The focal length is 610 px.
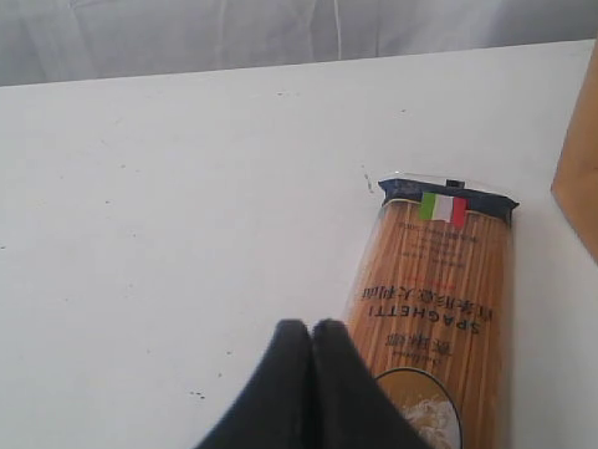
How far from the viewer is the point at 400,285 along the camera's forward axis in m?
0.352

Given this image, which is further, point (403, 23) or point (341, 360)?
point (403, 23)

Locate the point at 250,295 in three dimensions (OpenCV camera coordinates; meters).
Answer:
(-0.031, 0.045, 0.395)

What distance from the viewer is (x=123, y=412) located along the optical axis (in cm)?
32.8

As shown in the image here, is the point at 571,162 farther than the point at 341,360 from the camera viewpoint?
Yes

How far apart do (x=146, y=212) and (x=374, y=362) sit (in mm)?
244

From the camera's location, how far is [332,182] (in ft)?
1.628

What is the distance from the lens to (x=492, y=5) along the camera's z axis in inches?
29.61

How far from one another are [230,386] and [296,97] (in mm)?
369

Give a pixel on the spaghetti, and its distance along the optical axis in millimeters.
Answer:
(435, 305), 338 millimeters

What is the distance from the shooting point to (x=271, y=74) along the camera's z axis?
689 mm

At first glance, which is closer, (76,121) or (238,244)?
(238,244)

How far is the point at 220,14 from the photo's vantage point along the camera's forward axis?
2.507ft

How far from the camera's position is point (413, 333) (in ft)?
1.055

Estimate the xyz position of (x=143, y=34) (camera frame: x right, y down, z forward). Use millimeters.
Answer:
(-198, -243, 777)

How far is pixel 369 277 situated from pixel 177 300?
4.92 inches

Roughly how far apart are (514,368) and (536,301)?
0.188 feet

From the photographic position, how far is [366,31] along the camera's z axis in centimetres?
77.9
